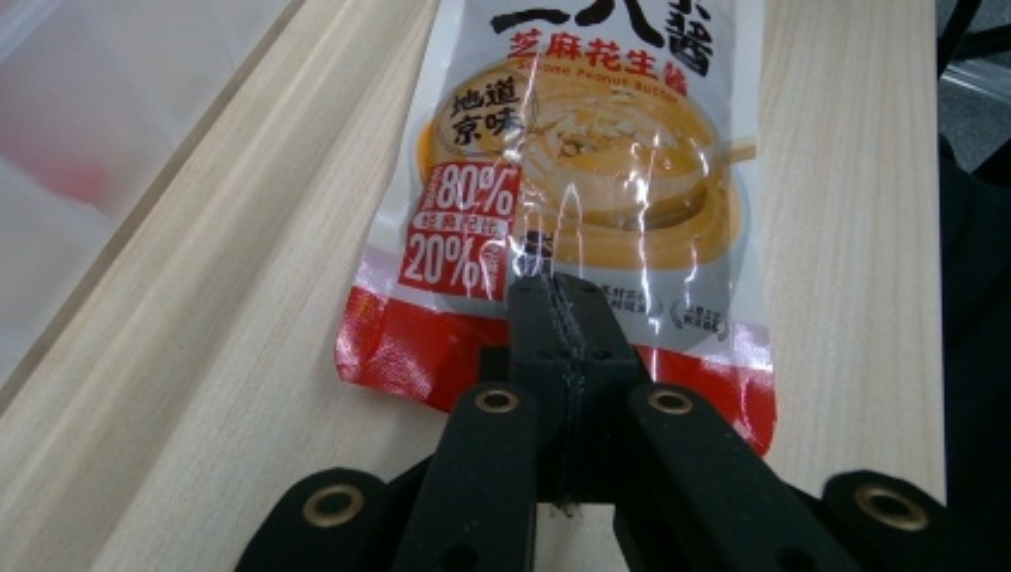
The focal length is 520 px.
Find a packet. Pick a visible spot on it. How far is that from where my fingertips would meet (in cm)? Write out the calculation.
Where the fingertips would meet: pixel (549, 320), depth ≈ 11.4 cm
Packet: pixel (578, 172), depth ≈ 11.3 cm
Ahead = object depth - fingertip depth = 11.3 - 11.4 = -0.1 cm
Right of the fingertips ≈ 0.6 cm
Down from the fingertips ≈ -3.2 cm
Straight-line distance = sqrt(ahead^2 + right^2 + down^2) = sqrt((-0.1)^2 + 0.6^2 + (-3.2)^2) = 3.3 cm
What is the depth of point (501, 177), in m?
0.112
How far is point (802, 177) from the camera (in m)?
0.143
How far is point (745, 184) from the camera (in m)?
0.130
